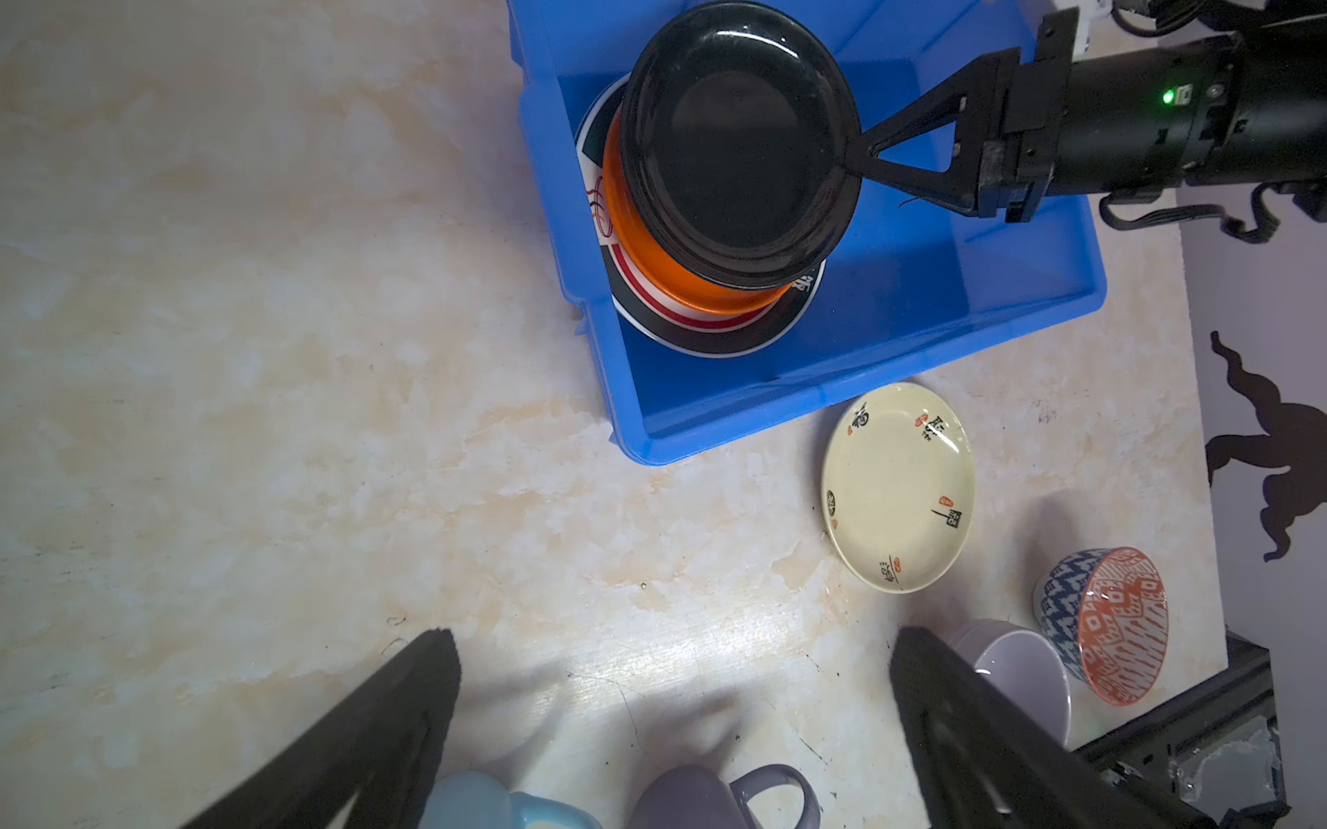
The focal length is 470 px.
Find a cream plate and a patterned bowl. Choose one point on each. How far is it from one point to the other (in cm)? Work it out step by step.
Cream plate: at (900, 473), depth ≈ 38.1 cm
Patterned bowl: at (1126, 617), depth ≈ 41.7 cm
Offset across the image ≈ 25.5 cm
Depth offset = 41.7 − 38.1 = 3.6 cm
Straight-line distance = √(offset across the image² + depth offset²) = √(25.5² + 3.6²) = 25.8 cm
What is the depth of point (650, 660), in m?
0.306
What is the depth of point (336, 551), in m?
0.251
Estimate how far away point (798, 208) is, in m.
0.286
